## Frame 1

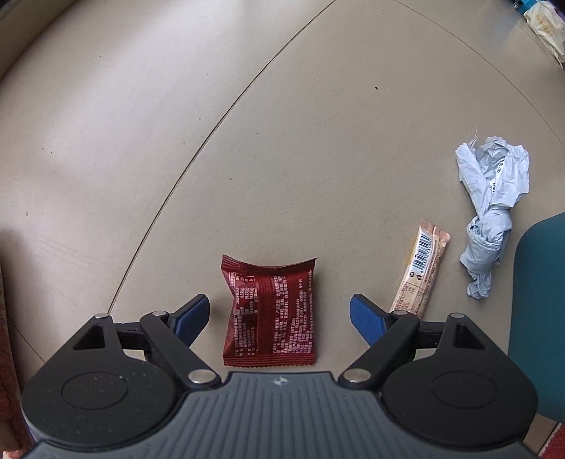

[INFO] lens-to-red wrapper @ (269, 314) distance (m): 0.148
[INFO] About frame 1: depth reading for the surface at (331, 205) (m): 0.173
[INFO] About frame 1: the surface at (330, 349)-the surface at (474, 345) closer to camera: surface at (474, 345)
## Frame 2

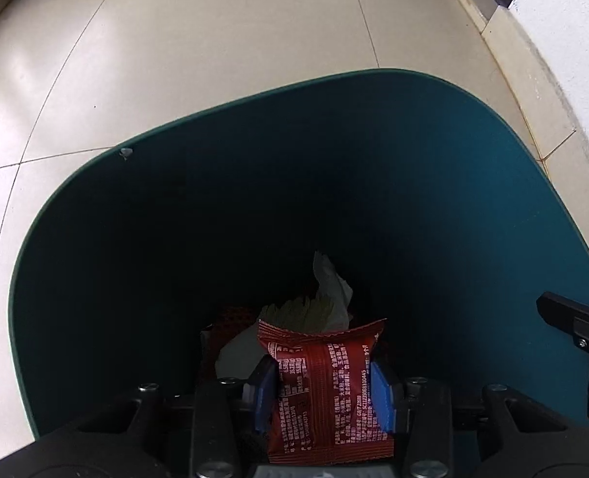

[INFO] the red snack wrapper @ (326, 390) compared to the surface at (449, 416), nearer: surface at (449, 416)
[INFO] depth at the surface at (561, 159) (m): 0.460
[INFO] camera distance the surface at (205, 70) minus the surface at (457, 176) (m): 0.353
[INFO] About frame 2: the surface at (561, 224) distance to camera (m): 0.126
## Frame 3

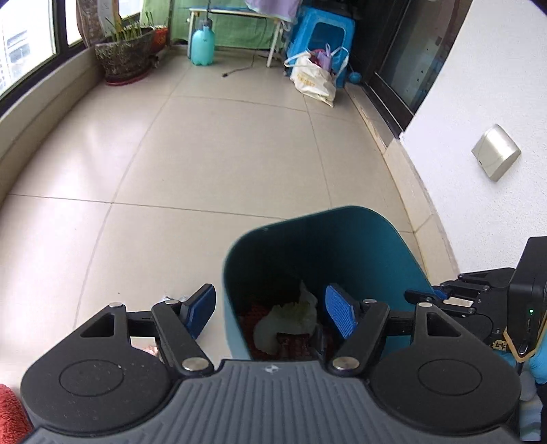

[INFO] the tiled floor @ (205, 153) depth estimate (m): 0.719
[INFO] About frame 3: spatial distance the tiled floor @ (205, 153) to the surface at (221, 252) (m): 0.333
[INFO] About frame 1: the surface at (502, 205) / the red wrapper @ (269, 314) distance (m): 0.187
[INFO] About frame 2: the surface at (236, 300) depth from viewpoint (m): 0.300
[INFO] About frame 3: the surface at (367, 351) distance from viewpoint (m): 0.063
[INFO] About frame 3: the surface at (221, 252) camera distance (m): 0.548
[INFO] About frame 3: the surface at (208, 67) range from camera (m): 1.113
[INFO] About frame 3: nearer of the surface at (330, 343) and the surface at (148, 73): surface at (330, 343)
